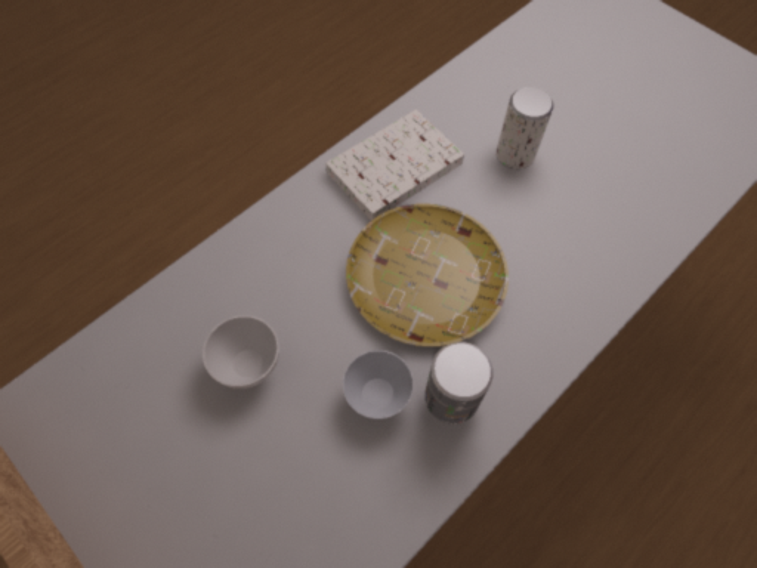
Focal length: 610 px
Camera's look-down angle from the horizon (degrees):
62 deg
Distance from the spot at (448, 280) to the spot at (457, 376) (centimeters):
21.5 centimeters
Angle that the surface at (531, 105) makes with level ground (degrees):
0 deg
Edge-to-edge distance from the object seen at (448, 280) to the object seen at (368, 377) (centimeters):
3.7 centimeters
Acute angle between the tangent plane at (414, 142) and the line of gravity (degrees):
90 deg
